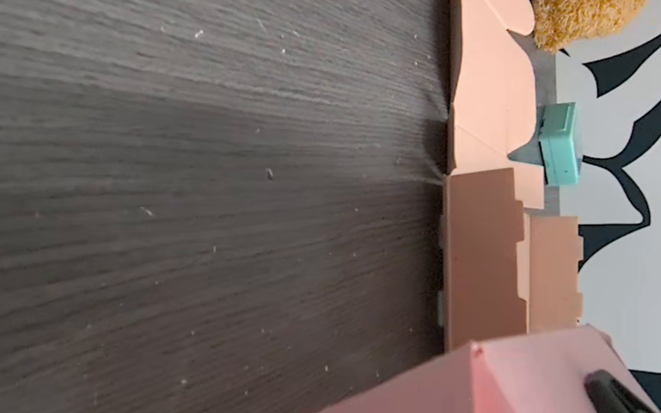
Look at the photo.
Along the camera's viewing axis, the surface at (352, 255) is 26.5 centimetres out.
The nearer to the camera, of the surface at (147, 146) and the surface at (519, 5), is the surface at (147, 146).
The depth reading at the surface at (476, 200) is 31.8 centimetres.
